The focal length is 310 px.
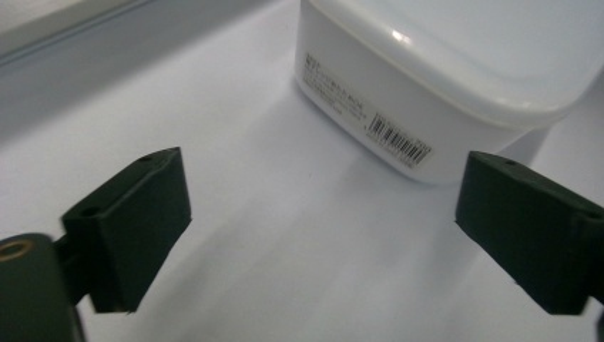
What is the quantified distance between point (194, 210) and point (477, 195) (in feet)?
0.342

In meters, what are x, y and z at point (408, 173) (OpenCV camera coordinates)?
(0.049, 0.001, 0.144)

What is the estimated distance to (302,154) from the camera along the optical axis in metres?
0.149

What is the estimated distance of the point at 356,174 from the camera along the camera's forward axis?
14.6 cm

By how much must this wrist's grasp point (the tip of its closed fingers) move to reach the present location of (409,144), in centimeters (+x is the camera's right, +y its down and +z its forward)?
(3.5, -1.3, 1.8)

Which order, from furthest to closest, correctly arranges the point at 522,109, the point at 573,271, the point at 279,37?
the point at 279,37 → the point at 522,109 → the point at 573,271

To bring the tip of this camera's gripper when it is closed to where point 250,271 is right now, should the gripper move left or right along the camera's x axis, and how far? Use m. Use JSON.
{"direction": "left", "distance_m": 0.030}

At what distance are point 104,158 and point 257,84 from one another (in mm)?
81

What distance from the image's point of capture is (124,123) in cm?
14.5

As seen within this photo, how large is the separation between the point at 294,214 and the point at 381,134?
5.1 cm

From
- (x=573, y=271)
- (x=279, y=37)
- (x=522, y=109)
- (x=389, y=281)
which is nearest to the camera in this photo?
(x=573, y=271)

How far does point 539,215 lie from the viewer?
0.227ft

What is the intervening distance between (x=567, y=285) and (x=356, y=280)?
0.236 ft

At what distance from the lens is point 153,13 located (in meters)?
0.183

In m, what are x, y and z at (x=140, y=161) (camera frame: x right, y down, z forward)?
(-0.044, -0.003, 0.084)

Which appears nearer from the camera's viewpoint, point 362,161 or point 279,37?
point 362,161

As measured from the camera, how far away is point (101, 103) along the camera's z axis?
149 millimetres

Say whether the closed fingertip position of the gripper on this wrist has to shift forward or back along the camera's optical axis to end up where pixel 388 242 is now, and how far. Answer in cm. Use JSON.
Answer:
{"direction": "forward", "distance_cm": 2.1}

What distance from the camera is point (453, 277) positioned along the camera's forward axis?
0.129m

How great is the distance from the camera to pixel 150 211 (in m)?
0.075

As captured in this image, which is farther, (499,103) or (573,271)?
(499,103)

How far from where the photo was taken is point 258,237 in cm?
12.7

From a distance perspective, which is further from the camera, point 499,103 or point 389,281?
point 389,281

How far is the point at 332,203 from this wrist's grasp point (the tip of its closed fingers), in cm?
2.9

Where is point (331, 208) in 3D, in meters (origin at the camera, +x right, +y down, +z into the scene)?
(0.013, 0.017, 0.137)

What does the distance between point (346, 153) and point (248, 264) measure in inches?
2.73

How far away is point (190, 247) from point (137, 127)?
0.065m
